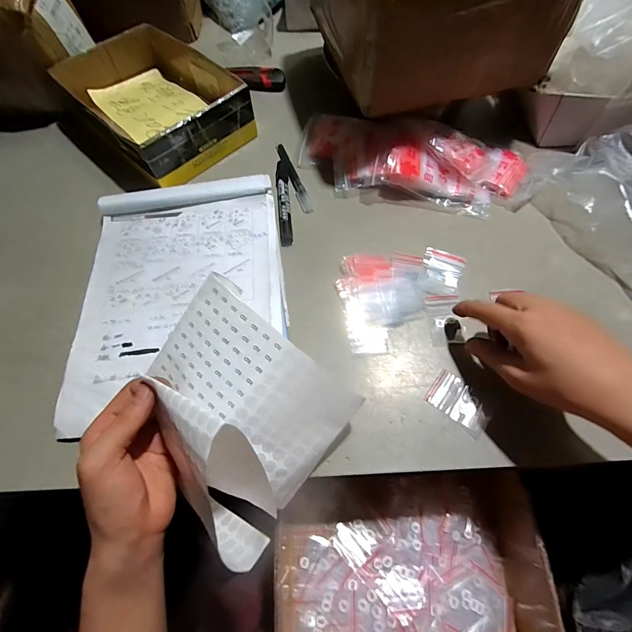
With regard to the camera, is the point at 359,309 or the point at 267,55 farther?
the point at 267,55

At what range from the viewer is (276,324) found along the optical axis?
0.384 metres

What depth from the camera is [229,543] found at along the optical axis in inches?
10.11

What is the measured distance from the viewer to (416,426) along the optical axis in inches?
13.41

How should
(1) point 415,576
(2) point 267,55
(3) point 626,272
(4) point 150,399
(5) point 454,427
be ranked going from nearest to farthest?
(4) point 150,399 < (5) point 454,427 < (1) point 415,576 < (3) point 626,272 < (2) point 267,55

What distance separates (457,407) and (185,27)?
2.516 feet

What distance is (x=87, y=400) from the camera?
349 mm

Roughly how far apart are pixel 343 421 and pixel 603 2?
0.540 metres

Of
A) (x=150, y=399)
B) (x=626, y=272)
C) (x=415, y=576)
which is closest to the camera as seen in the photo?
(x=150, y=399)

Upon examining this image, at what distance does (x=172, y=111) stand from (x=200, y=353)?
16.97 inches

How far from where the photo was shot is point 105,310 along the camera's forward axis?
1.313ft

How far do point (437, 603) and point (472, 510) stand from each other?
3.91 inches

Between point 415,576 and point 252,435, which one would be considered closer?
point 252,435

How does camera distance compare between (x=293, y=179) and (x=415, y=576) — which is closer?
(x=415, y=576)

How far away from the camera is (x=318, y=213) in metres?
0.464

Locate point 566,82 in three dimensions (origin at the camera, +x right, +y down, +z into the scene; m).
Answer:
(0.342, -0.319, 0.483)

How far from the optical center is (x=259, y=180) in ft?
1.526

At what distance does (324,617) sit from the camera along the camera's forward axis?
0.358m

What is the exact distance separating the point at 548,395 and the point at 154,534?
0.325m

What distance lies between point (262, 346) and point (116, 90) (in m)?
0.543

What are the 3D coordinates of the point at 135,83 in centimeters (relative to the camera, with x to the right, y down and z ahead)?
(-29.1, -37.6, 57.1)

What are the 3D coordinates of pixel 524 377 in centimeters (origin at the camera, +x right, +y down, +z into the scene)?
(16.7, 5.0, 28.3)

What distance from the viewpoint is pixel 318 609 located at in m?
0.361
